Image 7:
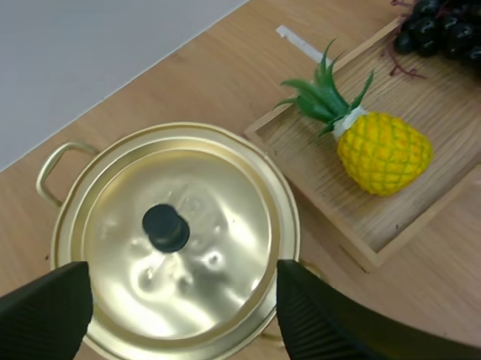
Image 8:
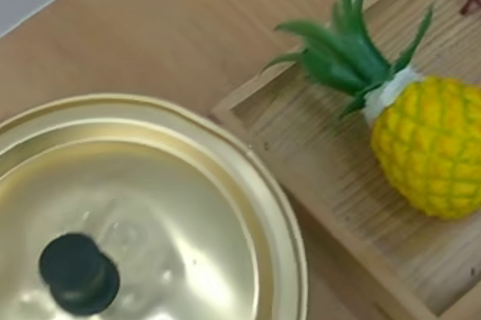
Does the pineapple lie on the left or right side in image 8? right
